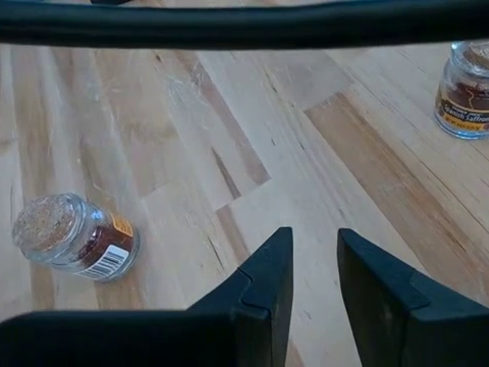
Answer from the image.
Would a 1.8 centimeters slot accommodate the jar at <73, 238> widthwise? True or false?
False
